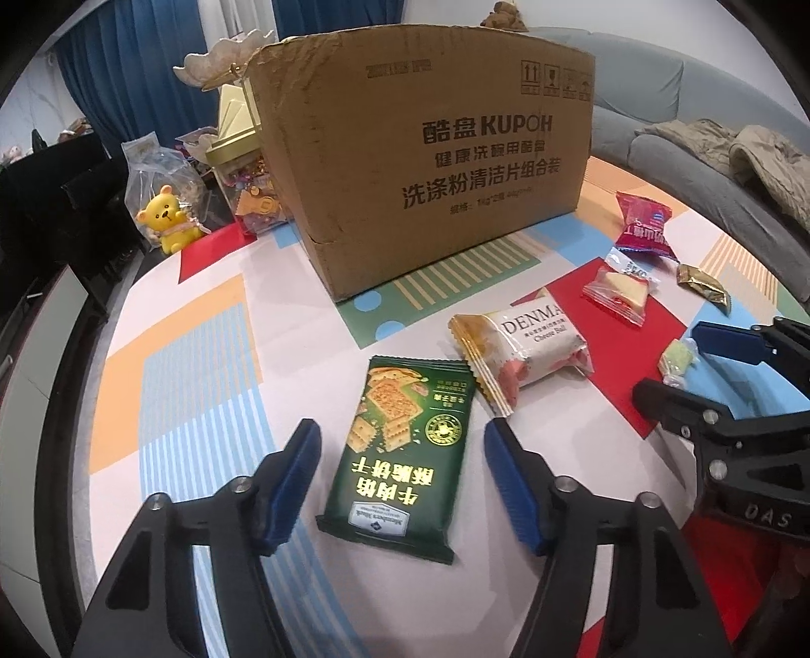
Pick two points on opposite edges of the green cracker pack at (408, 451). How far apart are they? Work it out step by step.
Real span ≈ 4.6 cm
Edge pixels: (347, 436), (461, 464)
Span in the image = √((461 − 347)² + (464 − 436)²) = 117 px
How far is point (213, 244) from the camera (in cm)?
28.4
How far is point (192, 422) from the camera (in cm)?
14.6
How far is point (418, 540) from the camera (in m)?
0.092
